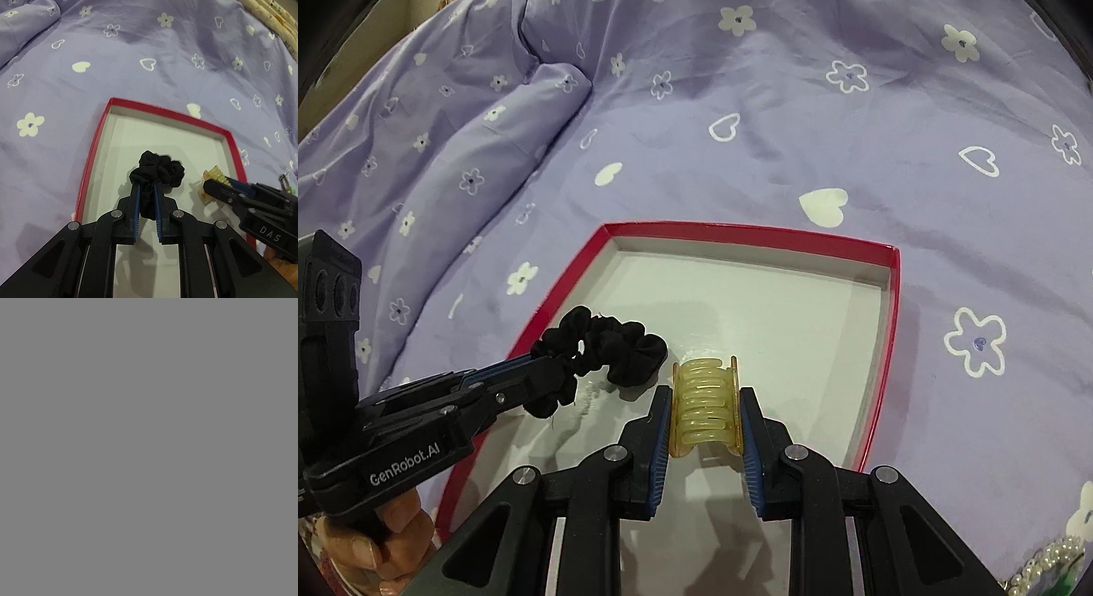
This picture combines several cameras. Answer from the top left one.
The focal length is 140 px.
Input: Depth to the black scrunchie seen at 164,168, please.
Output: Roughly 138 millimetres.
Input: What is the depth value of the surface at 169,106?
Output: Roughly 247 millimetres.
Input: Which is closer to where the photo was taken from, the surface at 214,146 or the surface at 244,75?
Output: The surface at 214,146.
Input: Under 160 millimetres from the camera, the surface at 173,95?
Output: Nope.
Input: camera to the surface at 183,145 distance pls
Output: Roughly 206 millimetres.
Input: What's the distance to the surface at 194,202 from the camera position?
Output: Roughly 161 millimetres.
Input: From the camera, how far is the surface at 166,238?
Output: Roughly 64 millimetres.
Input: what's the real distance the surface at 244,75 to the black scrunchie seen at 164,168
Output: Roughly 422 millimetres.
